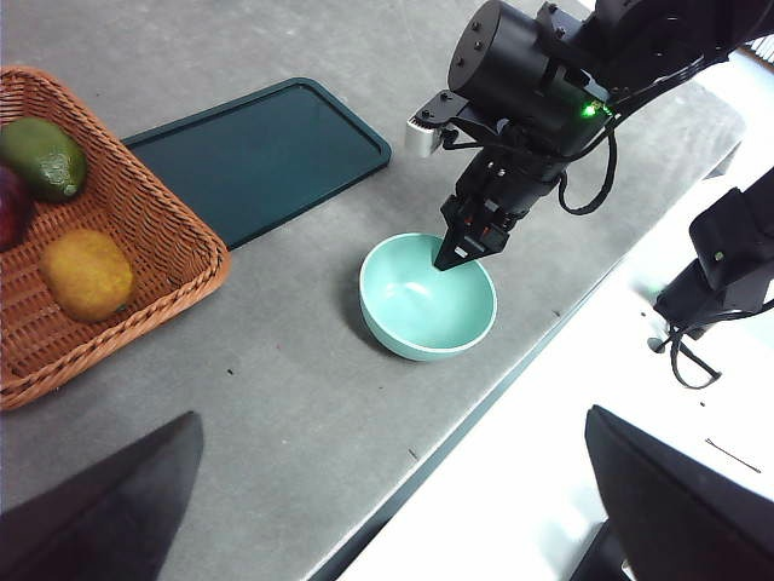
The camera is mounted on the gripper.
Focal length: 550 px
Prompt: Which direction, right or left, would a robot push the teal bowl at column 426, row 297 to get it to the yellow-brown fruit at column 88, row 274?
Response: Left.

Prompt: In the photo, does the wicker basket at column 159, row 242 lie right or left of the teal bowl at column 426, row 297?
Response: Left.

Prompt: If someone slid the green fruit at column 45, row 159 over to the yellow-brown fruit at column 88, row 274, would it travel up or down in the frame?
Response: Down.

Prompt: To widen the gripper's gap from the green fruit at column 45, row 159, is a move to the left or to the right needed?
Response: Right.

